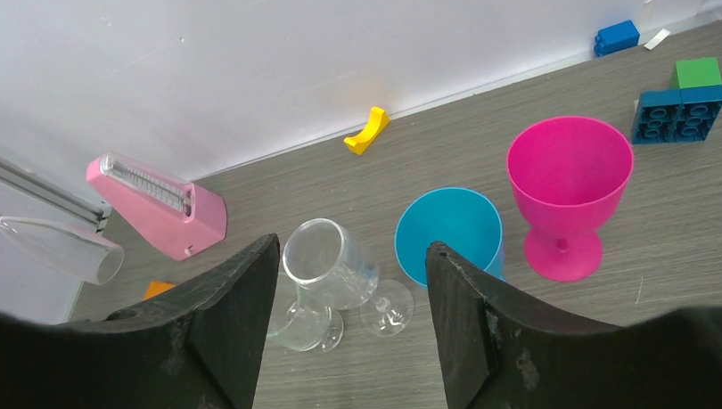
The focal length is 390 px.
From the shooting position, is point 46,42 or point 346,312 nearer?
point 346,312

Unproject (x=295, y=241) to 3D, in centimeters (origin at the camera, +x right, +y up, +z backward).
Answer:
(-5.8, -3.3, -33.9)

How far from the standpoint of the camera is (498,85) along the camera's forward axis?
1.858 ft

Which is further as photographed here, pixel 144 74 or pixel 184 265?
pixel 184 265

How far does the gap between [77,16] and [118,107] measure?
0.500 ft

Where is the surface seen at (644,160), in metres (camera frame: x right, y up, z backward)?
(0.314, 0.048, -0.424)

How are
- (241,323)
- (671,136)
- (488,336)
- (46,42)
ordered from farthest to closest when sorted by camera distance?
(46,42) > (671,136) > (241,323) > (488,336)

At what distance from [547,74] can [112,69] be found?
2.033 ft

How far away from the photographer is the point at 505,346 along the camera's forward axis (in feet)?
0.231

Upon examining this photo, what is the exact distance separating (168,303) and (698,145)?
52.5 centimetres

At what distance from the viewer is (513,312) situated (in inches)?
3.10

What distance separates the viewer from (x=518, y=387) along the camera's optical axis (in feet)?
0.214

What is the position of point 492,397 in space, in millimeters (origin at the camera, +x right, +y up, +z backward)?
(26, -39, -77)

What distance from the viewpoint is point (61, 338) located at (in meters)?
0.042

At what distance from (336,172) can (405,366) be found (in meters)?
0.304

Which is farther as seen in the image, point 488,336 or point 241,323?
point 241,323

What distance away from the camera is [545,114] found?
0.504 meters

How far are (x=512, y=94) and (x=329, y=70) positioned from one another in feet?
0.863

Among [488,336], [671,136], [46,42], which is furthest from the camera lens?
[46,42]

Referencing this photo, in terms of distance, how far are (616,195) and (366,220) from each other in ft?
1.047

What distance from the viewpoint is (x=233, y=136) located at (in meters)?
0.668

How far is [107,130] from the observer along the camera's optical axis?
649 mm

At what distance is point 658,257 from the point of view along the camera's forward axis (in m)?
0.375
